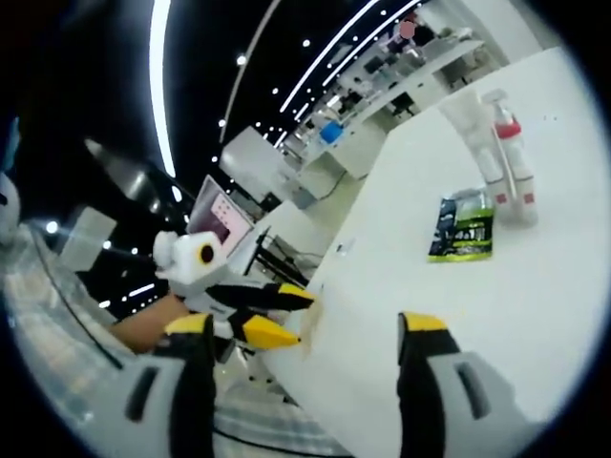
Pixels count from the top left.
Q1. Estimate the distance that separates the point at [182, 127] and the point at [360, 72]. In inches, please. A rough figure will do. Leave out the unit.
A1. 179

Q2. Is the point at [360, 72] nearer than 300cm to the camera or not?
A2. no

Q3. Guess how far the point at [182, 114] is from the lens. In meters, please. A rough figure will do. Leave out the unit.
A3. 2.40

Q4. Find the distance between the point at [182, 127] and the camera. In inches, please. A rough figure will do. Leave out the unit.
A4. 105

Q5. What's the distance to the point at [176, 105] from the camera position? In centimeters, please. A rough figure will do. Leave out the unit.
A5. 210

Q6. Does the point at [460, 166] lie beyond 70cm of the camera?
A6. no

